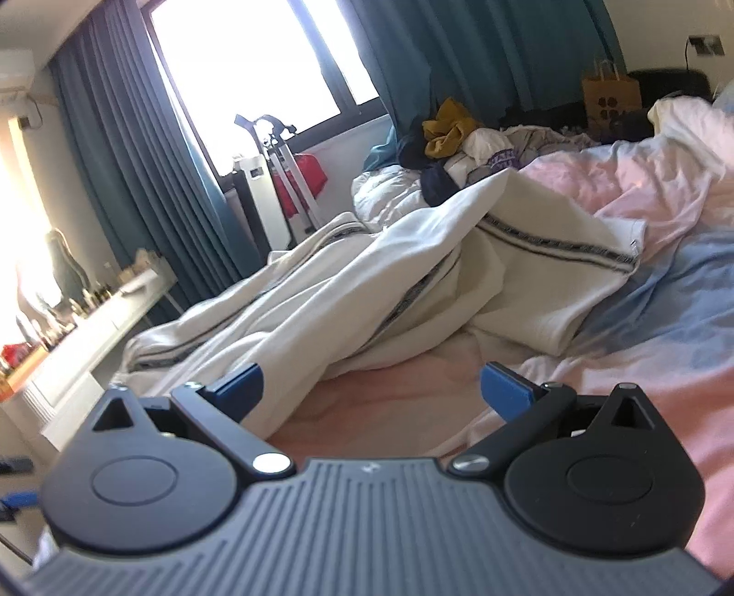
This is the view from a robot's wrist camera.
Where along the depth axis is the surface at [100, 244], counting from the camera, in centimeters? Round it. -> 174 centimeters
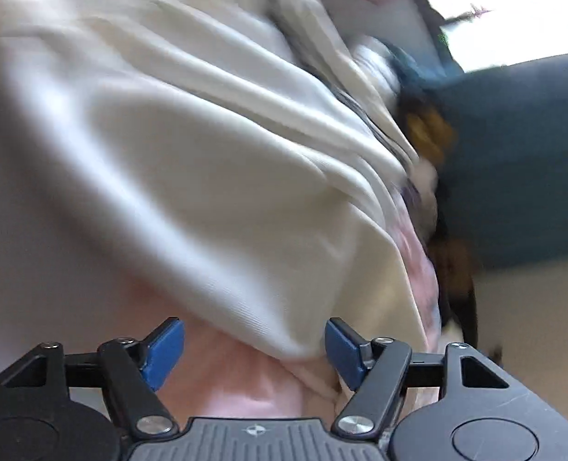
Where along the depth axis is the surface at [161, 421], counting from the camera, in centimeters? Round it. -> 6 centimeters
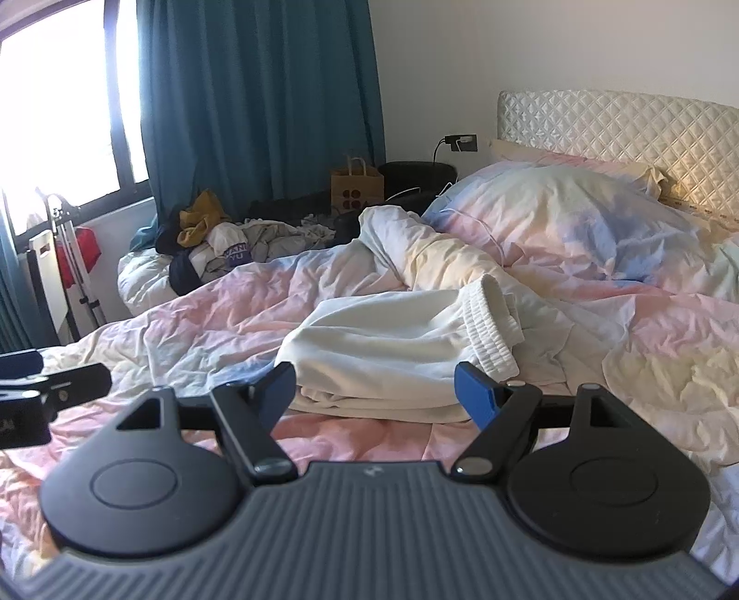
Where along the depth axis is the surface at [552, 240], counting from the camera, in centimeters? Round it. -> 66 centimeters
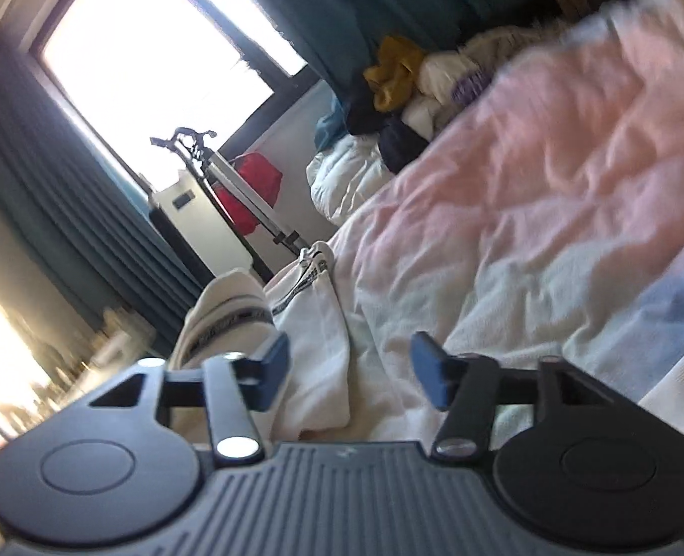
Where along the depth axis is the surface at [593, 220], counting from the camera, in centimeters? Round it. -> 21 centimeters
